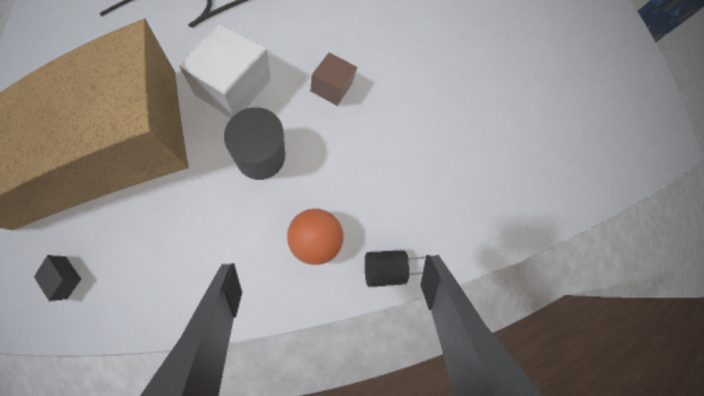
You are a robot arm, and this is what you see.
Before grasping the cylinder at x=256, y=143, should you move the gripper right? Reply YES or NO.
NO.

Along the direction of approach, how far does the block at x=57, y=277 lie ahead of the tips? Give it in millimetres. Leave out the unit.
57

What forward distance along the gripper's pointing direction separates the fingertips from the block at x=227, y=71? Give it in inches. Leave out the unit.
6.1

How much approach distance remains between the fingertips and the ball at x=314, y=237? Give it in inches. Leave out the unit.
3.5

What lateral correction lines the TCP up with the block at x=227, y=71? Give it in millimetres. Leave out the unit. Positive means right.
-76

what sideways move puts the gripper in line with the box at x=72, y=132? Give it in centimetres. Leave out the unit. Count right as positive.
-17.9

